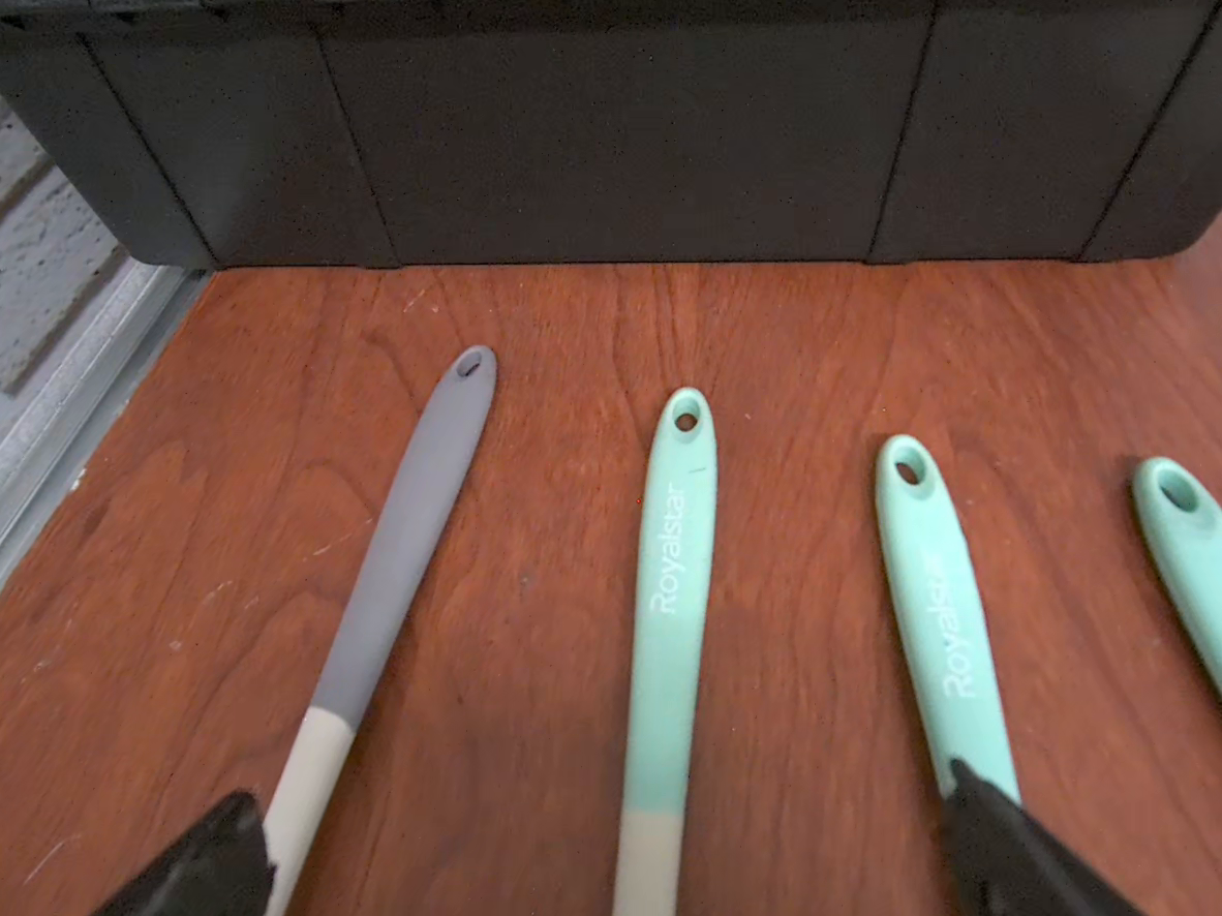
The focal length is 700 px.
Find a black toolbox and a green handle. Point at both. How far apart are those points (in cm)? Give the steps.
Black toolbox: at (376, 18), depth ~ 18.3 cm
Green handle: at (679, 491), depth ~ 18.5 cm
Difference across the image ~ 14.2 cm
Depth difference = 18.5 - 18.3 = 0.2 cm
Distance = sqrt(difference across the image**2 + depth difference**2) = sqrt(14.2**2 + 0.2**2) = 14.2 cm
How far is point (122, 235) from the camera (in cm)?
26.7
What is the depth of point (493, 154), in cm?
21.8
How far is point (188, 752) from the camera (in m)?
0.170
